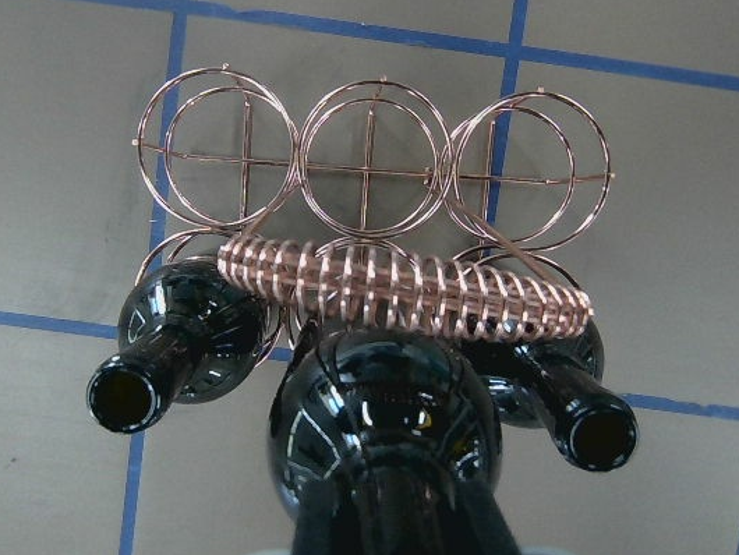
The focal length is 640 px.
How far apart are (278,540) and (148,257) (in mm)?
239

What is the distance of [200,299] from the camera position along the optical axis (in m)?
0.302

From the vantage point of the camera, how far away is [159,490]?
49.0cm

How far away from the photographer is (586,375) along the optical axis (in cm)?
25.9

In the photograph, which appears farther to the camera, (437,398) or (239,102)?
(239,102)

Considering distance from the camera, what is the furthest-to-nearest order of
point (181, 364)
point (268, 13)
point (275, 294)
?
point (268, 13) > point (181, 364) > point (275, 294)

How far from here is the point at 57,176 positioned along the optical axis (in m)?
0.459

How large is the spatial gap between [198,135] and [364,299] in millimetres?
342

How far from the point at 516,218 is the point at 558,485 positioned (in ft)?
0.681

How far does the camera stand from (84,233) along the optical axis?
0.465 m

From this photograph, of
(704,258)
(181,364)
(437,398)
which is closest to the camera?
(437,398)

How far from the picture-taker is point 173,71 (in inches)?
17.80

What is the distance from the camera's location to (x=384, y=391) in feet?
0.579

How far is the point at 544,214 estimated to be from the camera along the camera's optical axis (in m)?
0.472

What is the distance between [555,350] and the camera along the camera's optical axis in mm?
293

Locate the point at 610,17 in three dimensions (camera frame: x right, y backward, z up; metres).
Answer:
(0.169, -0.457, 0.183)

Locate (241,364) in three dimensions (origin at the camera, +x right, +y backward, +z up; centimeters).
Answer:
(-6.3, -31.5, -4.3)

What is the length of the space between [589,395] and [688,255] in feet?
0.966

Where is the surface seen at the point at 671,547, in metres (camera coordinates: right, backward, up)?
(0.234, -0.506, -0.210)

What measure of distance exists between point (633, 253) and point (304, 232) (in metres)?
0.241

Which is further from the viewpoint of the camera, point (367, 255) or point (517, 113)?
point (517, 113)

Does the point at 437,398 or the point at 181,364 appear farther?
the point at 181,364

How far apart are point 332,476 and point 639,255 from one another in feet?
1.262
